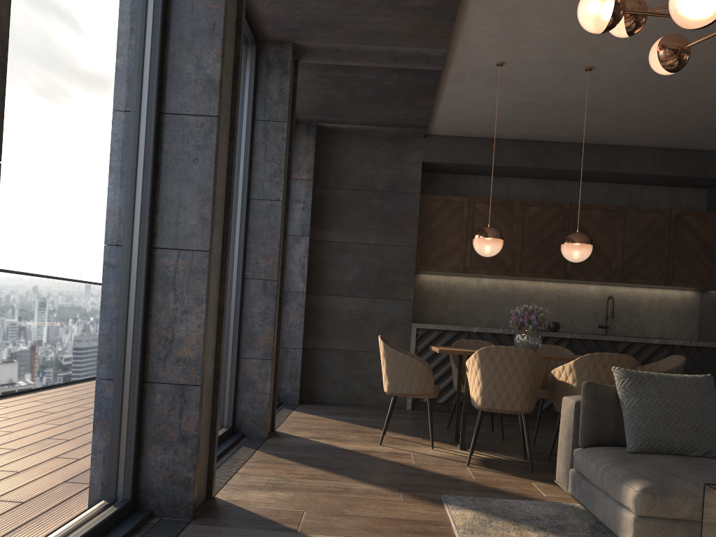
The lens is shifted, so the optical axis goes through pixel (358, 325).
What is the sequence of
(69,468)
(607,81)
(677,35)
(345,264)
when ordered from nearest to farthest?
(69,468) < (677,35) < (607,81) < (345,264)

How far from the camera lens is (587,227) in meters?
6.95

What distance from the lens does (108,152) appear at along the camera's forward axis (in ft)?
7.72

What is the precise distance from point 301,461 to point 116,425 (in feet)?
5.40

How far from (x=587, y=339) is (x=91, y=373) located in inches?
222

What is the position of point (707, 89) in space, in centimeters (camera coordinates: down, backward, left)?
(-197, -516, -292)

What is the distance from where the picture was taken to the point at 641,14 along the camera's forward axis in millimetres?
2608

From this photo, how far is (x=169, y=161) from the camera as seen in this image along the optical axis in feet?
9.04

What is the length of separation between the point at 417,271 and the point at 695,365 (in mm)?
3176

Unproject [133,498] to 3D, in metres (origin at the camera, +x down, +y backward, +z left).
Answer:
(0.77, -2.73, 0.99)

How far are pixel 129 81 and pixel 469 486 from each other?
9.08ft

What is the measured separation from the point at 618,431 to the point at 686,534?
775mm

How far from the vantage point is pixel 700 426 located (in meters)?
3.03

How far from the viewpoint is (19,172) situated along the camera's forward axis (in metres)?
1.79

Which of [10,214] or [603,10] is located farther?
[603,10]

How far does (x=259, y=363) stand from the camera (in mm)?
4667

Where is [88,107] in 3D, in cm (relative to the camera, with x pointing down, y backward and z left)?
(-77, -217, 95)

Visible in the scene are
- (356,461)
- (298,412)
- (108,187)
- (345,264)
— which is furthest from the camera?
(345,264)

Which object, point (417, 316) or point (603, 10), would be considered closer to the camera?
point (603, 10)

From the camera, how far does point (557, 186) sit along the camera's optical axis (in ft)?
24.0

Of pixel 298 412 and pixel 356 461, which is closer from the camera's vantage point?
pixel 356 461

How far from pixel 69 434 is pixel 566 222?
603 cm

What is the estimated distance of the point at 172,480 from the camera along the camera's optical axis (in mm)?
2760
